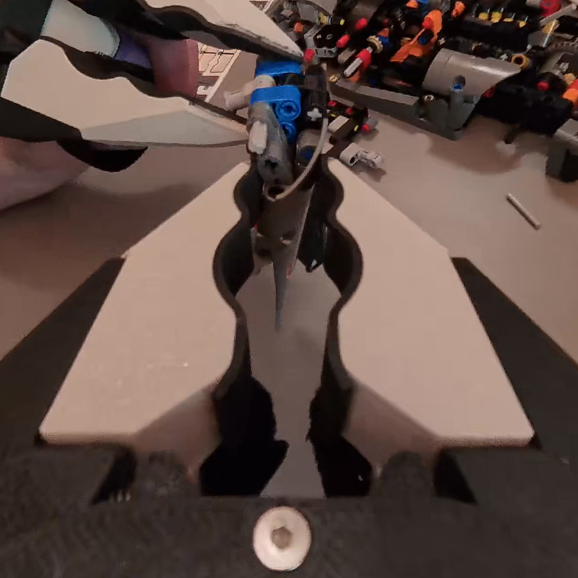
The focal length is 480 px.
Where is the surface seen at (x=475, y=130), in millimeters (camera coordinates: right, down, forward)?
(114, -101, 280)

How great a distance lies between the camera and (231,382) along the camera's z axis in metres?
0.074

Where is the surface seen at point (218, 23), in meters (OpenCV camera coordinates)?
(-0.022, -0.083, 0.135)

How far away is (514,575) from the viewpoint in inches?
2.08

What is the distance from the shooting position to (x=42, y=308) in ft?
1.018

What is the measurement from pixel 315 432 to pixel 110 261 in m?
0.164

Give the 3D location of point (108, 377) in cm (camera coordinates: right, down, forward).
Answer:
(-2.7, 1.2, 7.3)

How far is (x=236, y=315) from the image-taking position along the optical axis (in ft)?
0.272

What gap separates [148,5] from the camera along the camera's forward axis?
0.142 metres

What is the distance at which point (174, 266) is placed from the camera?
0.301ft

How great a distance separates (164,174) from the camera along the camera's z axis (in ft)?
1.100

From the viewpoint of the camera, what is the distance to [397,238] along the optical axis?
0.324 ft

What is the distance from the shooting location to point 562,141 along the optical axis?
0.752 ft
